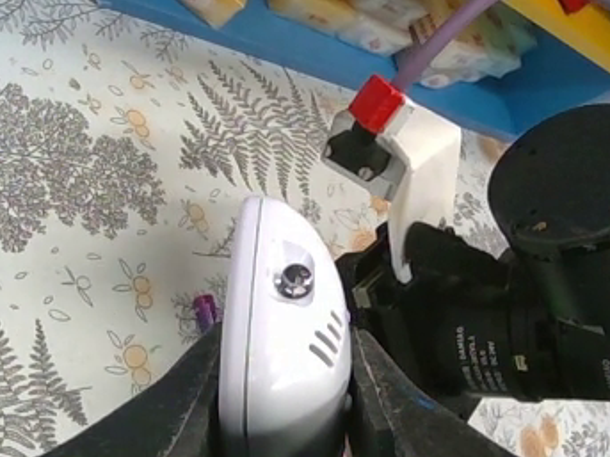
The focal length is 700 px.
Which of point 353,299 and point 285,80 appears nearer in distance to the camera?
point 353,299

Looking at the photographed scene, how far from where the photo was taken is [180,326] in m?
0.35

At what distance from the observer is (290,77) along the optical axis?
0.50 metres

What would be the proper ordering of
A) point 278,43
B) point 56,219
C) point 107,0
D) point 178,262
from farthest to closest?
point 278,43 → point 107,0 → point 178,262 → point 56,219

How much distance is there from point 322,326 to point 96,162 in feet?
0.85

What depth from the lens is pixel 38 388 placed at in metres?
0.28

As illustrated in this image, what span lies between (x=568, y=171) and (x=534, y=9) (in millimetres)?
335

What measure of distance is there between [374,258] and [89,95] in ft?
0.57

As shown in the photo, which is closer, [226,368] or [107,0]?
[226,368]

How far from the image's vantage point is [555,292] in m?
0.22

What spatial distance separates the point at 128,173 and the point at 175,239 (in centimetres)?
4.1

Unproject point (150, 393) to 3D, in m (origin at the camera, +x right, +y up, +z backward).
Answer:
(-0.023, -0.025, -0.103)

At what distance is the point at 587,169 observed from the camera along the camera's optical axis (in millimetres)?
210

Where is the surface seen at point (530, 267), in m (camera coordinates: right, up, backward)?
(0.072, -0.013, -0.223)

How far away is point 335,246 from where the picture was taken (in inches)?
18.37

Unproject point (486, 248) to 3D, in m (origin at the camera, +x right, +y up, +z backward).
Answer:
(0.163, -0.018, -0.627)

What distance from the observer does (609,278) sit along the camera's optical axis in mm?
211

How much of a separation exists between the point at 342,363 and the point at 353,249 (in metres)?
0.36

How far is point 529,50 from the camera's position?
731 millimetres

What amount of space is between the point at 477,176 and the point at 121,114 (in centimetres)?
39.4

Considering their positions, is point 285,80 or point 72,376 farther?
point 285,80

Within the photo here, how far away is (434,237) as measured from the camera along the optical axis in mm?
288

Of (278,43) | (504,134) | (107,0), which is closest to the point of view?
(107,0)
